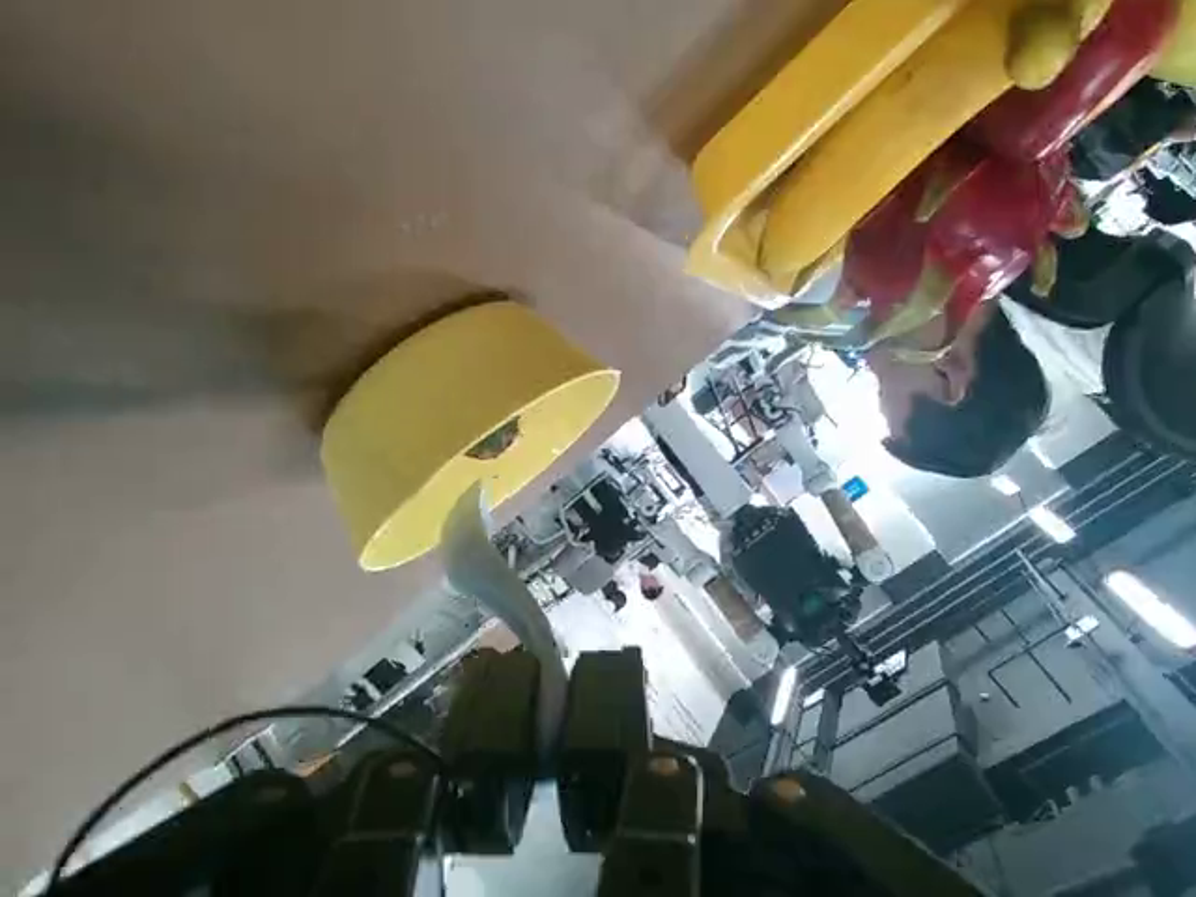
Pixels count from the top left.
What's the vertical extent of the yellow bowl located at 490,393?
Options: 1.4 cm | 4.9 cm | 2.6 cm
4.9 cm
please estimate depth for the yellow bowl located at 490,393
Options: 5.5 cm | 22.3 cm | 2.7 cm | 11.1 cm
22.3 cm
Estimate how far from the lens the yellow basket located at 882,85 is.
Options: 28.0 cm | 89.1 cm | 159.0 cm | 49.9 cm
28.0 cm
